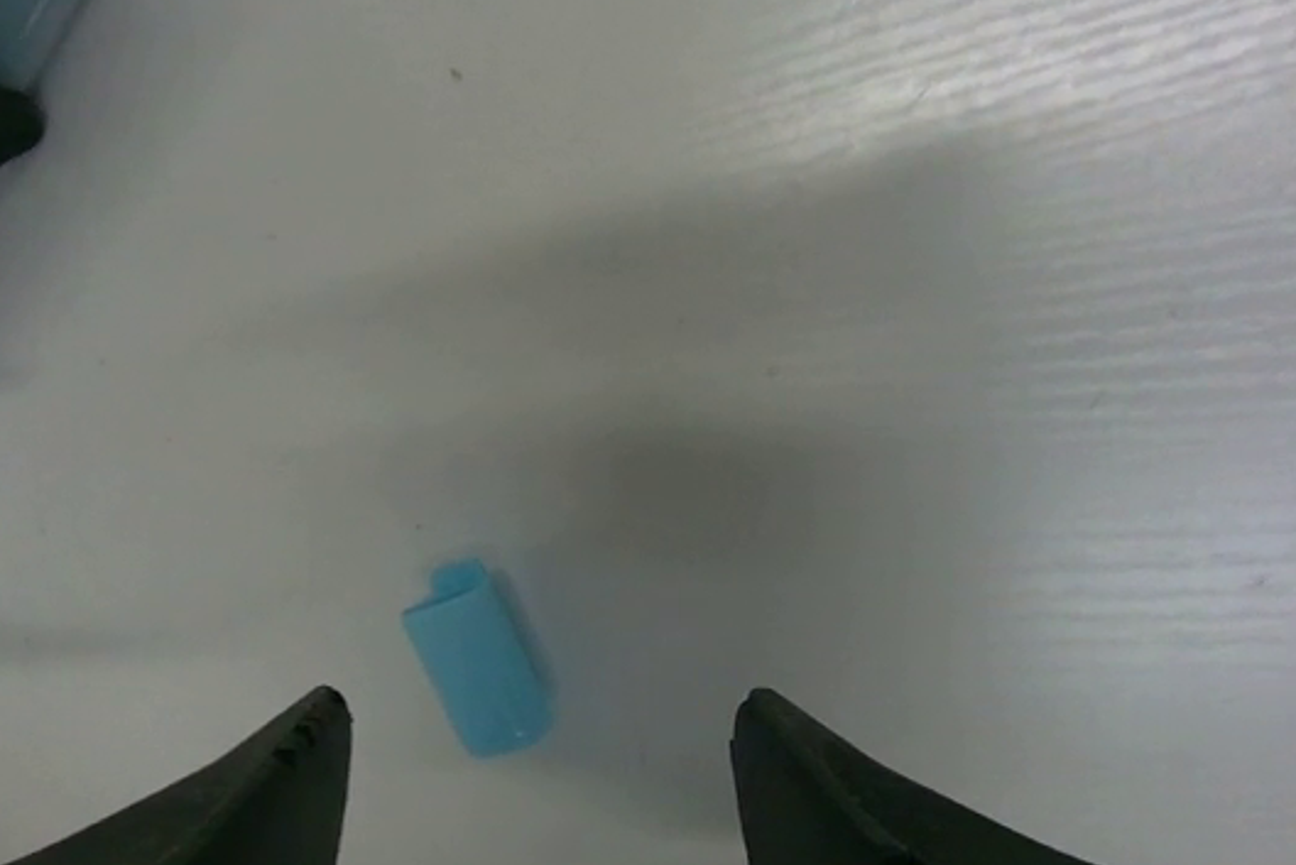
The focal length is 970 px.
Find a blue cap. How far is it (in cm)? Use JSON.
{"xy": [469, 640], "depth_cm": 21.6}
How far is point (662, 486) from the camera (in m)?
0.202
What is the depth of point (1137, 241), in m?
0.159
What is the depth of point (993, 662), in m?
0.192
